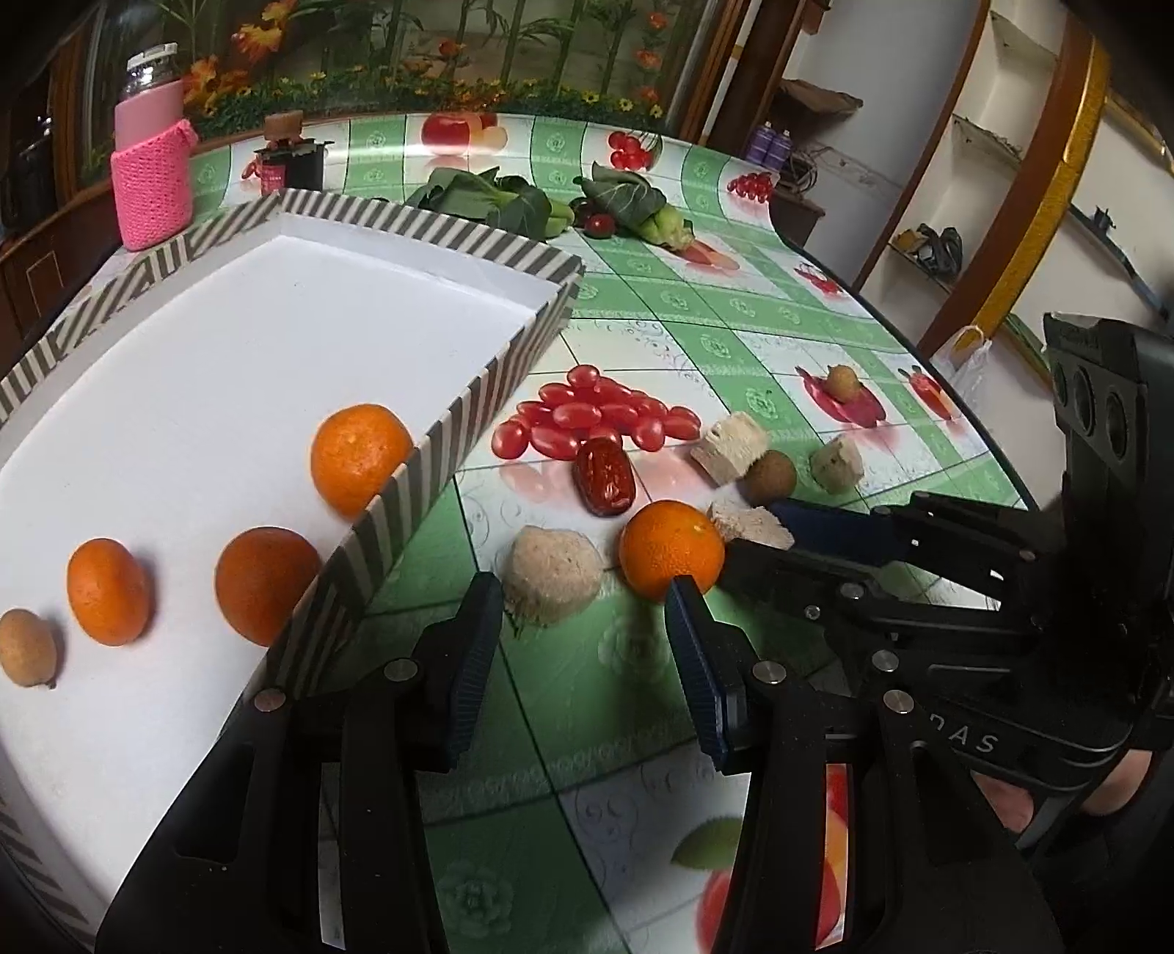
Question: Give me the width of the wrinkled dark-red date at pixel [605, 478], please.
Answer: 2.0 cm

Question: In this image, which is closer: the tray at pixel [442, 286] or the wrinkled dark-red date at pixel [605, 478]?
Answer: the wrinkled dark-red date

